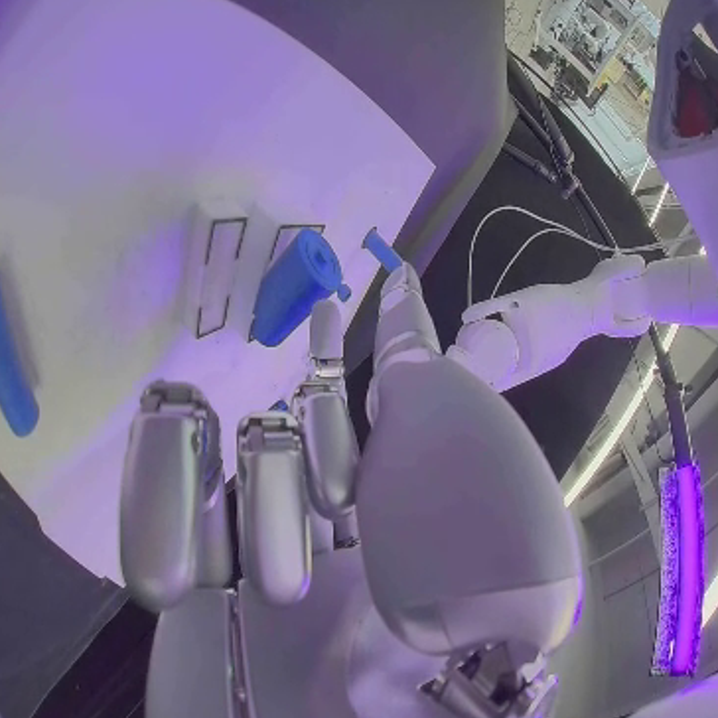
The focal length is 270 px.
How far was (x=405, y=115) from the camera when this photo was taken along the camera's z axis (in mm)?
176

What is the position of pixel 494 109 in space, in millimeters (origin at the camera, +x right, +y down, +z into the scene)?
(200, -314, 312)

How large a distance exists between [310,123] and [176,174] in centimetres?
7.0

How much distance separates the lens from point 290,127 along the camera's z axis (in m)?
0.110

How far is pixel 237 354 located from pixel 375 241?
146 mm

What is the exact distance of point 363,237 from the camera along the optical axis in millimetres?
253

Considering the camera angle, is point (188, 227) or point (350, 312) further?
point (350, 312)

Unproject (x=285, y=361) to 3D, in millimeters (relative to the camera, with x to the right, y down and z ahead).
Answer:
(-81, 2, 284)

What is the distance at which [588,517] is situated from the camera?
195.7 cm

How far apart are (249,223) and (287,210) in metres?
0.038

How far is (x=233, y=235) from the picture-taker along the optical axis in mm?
110

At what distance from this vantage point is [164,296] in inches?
4.19

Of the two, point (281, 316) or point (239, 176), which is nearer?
point (239, 176)

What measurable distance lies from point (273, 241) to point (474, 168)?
485 millimetres

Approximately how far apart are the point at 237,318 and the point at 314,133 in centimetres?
9.3

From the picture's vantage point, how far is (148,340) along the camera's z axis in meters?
0.110

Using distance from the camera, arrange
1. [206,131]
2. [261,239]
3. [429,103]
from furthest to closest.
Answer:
[429,103] > [261,239] > [206,131]

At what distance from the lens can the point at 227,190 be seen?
104mm

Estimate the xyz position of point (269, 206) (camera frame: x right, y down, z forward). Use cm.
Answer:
(-4.9, -6.6, 13.2)

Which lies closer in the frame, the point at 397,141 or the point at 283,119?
the point at 283,119

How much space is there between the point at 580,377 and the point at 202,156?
3.807 ft

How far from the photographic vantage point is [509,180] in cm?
59.0

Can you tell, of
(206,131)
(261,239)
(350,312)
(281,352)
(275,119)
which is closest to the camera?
(206,131)
